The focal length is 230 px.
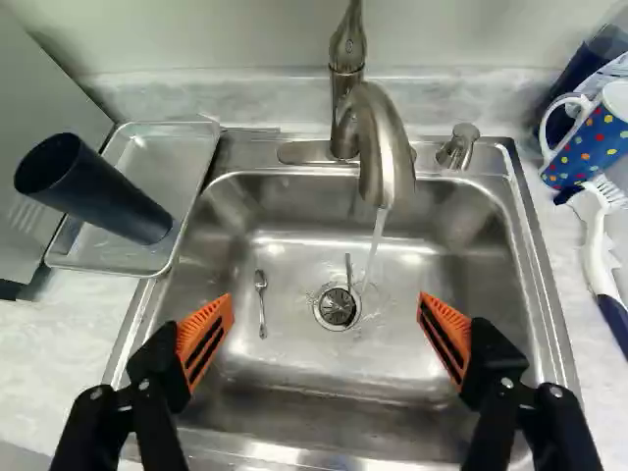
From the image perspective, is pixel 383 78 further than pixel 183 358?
Yes

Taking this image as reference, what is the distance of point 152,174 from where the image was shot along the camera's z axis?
1.525 ft

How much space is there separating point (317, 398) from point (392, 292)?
26.8 centimetres

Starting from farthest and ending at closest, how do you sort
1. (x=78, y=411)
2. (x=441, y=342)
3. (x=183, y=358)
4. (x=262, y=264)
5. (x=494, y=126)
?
(x=262, y=264)
(x=494, y=126)
(x=441, y=342)
(x=183, y=358)
(x=78, y=411)

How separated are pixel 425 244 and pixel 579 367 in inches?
12.34

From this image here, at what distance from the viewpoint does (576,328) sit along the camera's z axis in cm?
30.0

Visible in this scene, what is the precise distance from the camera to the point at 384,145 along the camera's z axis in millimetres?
198

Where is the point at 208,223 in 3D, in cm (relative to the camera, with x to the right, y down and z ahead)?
(-22.6, -4.3, 46.4)

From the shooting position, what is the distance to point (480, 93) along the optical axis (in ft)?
1.302

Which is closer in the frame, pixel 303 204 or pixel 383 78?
pixel 383 78

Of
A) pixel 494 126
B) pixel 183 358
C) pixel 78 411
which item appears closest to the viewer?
pixel 78 411

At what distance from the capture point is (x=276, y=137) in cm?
47.8

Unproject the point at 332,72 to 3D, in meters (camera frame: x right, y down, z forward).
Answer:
(0.012, -0.226, 0.305)

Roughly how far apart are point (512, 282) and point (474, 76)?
336 millimetres

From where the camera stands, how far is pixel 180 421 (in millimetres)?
317

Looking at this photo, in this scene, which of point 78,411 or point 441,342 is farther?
point 441,342

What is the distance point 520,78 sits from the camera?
373mm

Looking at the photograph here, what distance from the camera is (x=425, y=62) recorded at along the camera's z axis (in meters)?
0.387

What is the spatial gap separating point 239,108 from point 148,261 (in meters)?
0.333

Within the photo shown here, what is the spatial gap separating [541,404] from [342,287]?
468mm

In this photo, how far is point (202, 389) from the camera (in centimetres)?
40.2

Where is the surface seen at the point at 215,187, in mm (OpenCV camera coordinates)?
(-207, -110, 452)

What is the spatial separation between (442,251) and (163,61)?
664mm
